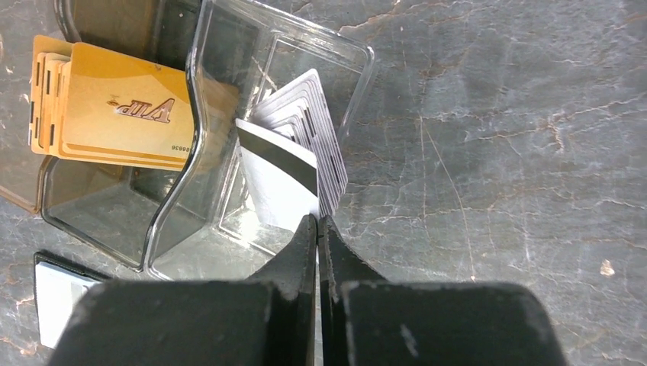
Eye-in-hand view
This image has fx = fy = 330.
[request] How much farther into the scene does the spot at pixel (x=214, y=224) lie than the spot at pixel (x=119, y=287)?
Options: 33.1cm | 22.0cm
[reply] 22.0cm
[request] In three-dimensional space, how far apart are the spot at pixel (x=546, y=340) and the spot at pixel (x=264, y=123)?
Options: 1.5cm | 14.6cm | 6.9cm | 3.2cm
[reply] 14.6cm
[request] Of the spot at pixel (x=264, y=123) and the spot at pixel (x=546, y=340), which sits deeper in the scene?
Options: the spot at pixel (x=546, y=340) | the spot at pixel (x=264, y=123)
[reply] the spot at pixel (x=264, y=123)
